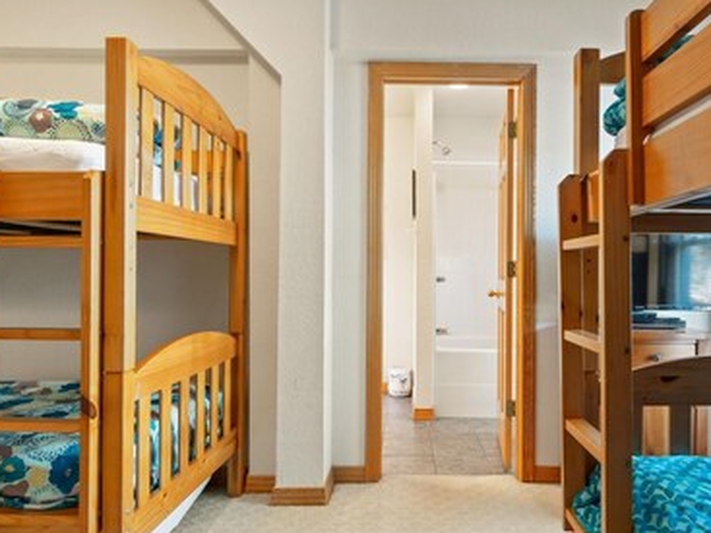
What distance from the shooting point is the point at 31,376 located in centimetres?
285

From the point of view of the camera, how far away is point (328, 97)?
2.59 meters

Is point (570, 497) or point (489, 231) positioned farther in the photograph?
point (489, 231)

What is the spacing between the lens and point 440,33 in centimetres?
263

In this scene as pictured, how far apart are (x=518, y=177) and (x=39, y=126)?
200cm

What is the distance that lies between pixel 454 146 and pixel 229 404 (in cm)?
304

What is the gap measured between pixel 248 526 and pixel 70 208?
54.8 inches

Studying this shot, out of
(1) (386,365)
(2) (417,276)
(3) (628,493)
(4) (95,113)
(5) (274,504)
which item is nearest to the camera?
(3) (628,493)

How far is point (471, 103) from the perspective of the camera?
429 centimetres

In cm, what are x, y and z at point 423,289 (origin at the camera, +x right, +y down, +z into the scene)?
(48, 16, 384)

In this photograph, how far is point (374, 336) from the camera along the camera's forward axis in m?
2.69

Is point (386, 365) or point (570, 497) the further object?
point (386, 365)

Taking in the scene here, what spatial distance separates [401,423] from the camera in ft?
12.3

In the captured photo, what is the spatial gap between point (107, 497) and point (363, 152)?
1.79 m

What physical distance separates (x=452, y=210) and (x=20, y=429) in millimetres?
3993

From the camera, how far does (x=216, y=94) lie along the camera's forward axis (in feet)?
9.20

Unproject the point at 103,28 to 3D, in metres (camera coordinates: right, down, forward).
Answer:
(-1.17, -1.12, 2.76)

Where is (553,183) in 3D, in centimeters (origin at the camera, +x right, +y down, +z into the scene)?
(97, -40, 263)

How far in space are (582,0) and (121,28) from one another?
2.19 meters

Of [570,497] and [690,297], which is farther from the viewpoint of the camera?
[690,297]

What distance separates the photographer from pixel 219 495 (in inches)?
101

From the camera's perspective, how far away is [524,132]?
104 inches

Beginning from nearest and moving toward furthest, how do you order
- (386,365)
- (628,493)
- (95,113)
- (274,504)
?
(628,493) → (95,113) → (274,504) → (386,365)
